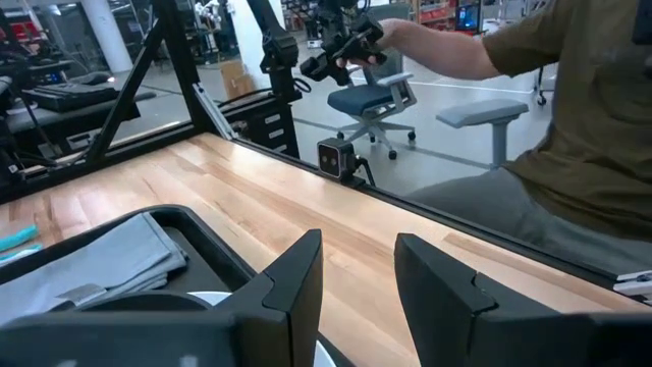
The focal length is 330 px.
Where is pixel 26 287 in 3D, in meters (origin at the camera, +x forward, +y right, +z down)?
(0.314, -0.290, 0.097)

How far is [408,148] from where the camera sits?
7.932 ft

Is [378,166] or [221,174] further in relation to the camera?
[378,166]

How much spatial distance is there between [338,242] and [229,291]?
0.372 feet

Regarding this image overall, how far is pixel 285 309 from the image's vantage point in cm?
5.9

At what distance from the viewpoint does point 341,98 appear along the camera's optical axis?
2383mm

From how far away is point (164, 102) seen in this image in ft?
2.943

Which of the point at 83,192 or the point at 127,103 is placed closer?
the point at 83,192

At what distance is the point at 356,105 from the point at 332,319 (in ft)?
6.926

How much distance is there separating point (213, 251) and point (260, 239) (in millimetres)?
50

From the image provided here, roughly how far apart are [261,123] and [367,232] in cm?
56.4

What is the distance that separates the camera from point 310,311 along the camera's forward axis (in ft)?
0.259

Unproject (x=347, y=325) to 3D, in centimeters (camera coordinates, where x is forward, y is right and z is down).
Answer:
(24.3, 1.4, 10.3)

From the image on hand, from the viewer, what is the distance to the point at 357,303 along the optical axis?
0.261m

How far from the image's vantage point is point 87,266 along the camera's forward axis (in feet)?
1.106

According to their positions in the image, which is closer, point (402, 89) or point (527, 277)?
point (527, 277)

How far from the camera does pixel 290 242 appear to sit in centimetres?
35.1
